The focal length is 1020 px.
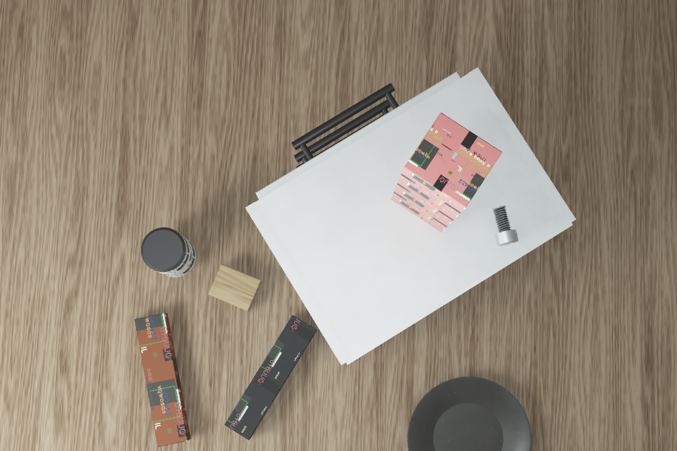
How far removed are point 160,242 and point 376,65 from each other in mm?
457

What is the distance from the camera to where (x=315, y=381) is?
1591 mm

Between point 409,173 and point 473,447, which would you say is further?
point 473,447

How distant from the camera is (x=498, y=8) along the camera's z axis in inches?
65.50

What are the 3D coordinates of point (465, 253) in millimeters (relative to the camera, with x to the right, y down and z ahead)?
(146, 32, 1177)

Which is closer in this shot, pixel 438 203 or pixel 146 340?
pixel 438 203

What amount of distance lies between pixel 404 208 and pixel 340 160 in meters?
0.092

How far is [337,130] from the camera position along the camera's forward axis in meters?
1.324

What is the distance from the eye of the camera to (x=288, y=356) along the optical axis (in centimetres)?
155.6

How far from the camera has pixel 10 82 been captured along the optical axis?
1.643m

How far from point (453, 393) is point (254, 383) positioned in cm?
30.7

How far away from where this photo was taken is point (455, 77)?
3.990 feet

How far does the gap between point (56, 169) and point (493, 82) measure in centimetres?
71.5

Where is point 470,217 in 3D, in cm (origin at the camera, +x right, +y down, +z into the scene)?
(15.3, -0.9, 118.2)

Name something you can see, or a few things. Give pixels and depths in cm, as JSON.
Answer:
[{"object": "box", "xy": [162, 380], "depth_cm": 155.5}]

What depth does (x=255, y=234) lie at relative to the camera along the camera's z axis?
1617 mm

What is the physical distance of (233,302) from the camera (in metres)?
1.571

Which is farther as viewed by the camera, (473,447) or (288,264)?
(473,447)
